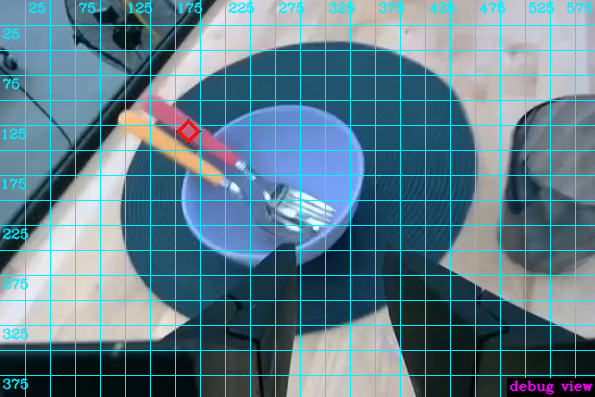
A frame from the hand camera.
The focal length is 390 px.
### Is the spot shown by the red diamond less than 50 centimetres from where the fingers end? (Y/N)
Y

